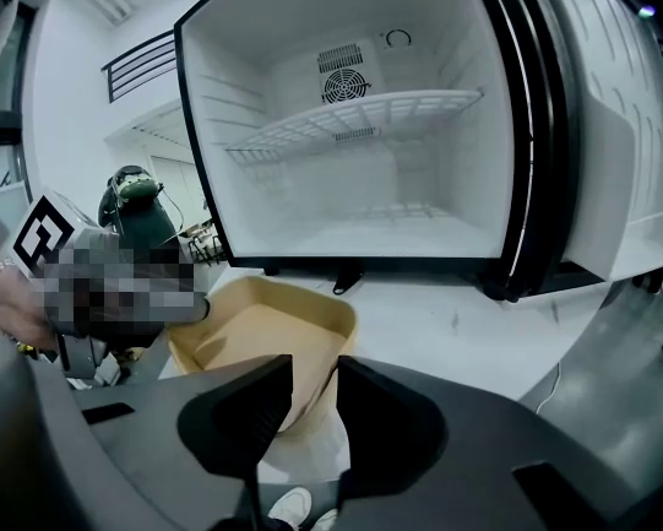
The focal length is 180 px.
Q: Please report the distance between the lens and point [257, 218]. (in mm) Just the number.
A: 327
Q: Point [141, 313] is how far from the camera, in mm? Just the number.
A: 105
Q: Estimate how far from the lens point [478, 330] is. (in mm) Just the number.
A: 158
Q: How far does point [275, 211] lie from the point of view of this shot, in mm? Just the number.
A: 374
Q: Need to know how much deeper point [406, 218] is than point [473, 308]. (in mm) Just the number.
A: 109
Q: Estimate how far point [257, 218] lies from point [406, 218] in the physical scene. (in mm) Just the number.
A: 264
